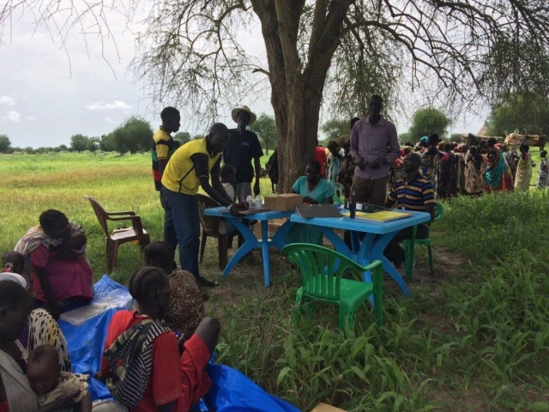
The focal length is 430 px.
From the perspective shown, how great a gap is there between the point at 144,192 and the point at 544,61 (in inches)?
518

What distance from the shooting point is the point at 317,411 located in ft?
7.42

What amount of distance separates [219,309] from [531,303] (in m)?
2.58

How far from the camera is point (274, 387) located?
262cm

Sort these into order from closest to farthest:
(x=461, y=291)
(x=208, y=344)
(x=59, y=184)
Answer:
1. (x=208, y=344)
2. (x=461, y=291)
3. (x=59, y=184)

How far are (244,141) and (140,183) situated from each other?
16.0 metres

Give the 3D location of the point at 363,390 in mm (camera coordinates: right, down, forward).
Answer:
(523, 1088, 2514)

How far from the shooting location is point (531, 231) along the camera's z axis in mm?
5516

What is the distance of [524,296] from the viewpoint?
3453mm

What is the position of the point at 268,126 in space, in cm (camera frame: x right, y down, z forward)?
(-22, -309, 1664)

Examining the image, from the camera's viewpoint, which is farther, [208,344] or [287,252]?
[287,252]

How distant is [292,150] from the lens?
6.09 m

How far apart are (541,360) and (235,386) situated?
2.01 metres

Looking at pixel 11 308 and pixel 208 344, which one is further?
pixel 208 344

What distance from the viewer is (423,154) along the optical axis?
9820 millimetres

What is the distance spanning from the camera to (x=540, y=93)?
5723 millimetres

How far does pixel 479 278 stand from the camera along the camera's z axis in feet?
14.2

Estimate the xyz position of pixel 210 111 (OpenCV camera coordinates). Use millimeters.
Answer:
(-1035, -1536, 6918)

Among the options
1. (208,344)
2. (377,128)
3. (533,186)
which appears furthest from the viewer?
(533,186)

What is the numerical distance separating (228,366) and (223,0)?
6.37m

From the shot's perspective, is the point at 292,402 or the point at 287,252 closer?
the point at 292,402

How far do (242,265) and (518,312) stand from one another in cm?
302

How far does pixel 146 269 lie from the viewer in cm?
214
